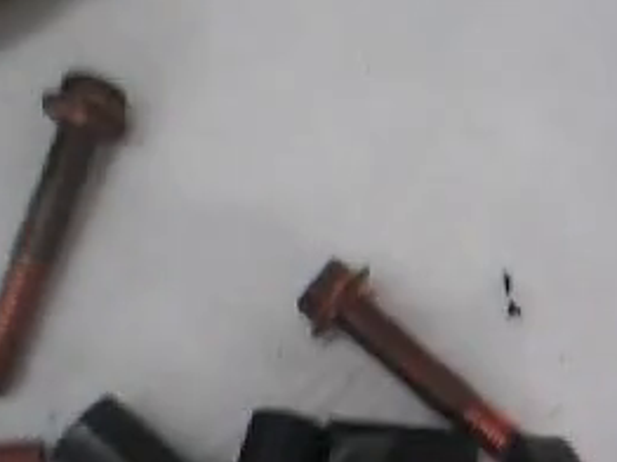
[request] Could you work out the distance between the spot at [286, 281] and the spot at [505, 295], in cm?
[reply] Somewhere around 5.7 centimeters.
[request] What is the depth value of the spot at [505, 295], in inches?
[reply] The depth is 11.7 inches.
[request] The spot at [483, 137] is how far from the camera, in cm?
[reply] Looks like 31.4 centimeters.
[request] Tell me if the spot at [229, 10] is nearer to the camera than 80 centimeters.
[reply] yes
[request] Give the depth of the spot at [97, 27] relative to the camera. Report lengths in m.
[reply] I'd estimate 0.316 meters.
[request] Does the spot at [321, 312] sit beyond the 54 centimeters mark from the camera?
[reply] no
